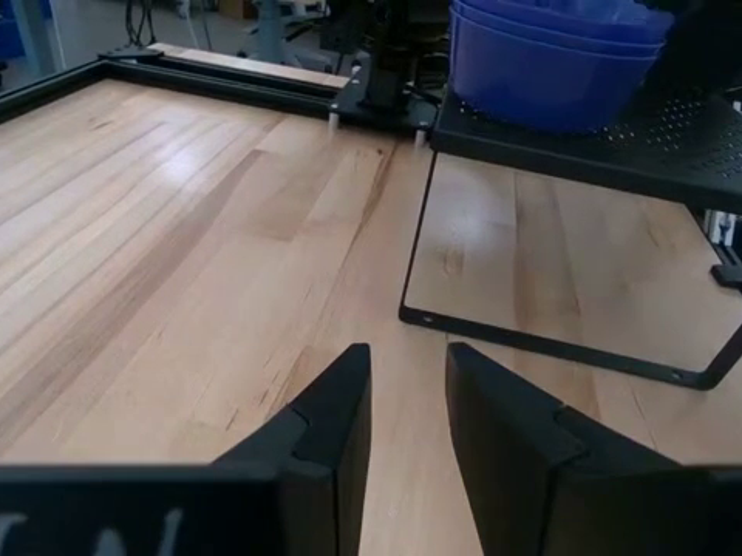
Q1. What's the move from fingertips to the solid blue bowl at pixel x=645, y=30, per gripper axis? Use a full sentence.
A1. The gripper-frame move from the fingertips to the solid blue bowl at pixel x=645, y=30 is 13 cm right, 9 cm up and 17 cm forward.

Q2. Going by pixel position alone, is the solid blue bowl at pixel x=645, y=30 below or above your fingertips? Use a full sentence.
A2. In the photo, the solid blue bowl at pixel x=645, y=30 is above the fingertips.

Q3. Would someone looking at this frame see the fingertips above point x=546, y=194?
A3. No.

